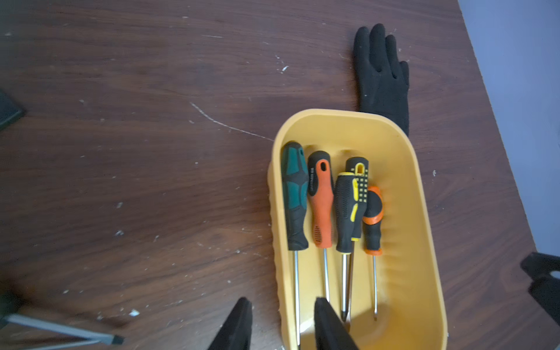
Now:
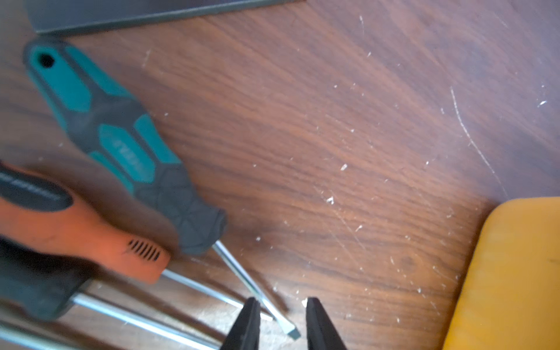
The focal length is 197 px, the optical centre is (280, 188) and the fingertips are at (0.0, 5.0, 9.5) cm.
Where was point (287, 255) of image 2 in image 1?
[99, 289]
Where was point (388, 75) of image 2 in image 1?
[127, 124]
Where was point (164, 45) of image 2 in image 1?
out of view
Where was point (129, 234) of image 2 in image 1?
out of view
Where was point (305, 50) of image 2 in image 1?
[42, 147]
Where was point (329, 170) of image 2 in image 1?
[106, 214]
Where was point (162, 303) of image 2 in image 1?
out of view
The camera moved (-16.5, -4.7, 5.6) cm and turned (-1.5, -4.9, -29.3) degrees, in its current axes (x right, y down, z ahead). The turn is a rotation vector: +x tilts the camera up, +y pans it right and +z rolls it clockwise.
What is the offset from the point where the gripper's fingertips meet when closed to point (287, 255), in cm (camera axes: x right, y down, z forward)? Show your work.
Same point in image 1: (99, 289)
Lens distortion: small
Corrected for the turn = (99, 289) rotated by (1.5, 4.9, 29.3) degrees = (106, 187)
Disparity in x = 106 − 287 = -181 px
Pixels from centre = 106 − 280 = -174 px
Depth = (focal length × move right − pixels from centre × move ahead) ÷ disparity = (197 × (-16.5) − (-174) × 5.6) ÷ (-181) = (-3250.5 − (-974.4)) ÷ (-181) = -2276.1 ÷ (-181) = 12.6 cm
Right of the camera ≈ 0.5 cm
Down from the camera ≈ 4.0 cm
Offset = (right, down, depth) − fingertips = (0.5, 4.0, 12.6) − (0.0, 5.0, 9.5) = (0.5, -1.0, 3.1) cm
Would the fingertips close on that exact spot? no
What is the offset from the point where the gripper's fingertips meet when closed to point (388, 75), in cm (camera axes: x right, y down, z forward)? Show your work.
Same point in image 1: (127, 124)
Lens distortion: small
Corrected for the turn = (127, 124) rotated by (1.5, 4.9, 29.3) degrees = (199, 62)
Disparity in x = 199 − 388 = -189 px
Pixels from centre = 199 − 280 = -81 px
Depth = (focal length × move right − pixels from centre × move ahead) ÷ disparity = (197 × (-16.5) − (-81) × 5.6) ÷ (-189) = (-3250.5 − (-453.6)) ÷ (-189) = -2796.9 ÷ (-189) = 14.8 cm
Right of the camera ≈ 8.1 cm
Down from the camera ≈ -8.0 cm
Offset = (right, down, depth) − fingertips = (8.1, -8.0, 14.8) − (0.0, 5.0, 9.5) = (8.1, -13.0, 5.3) cm
Would the fingertips close on that exact spot? no
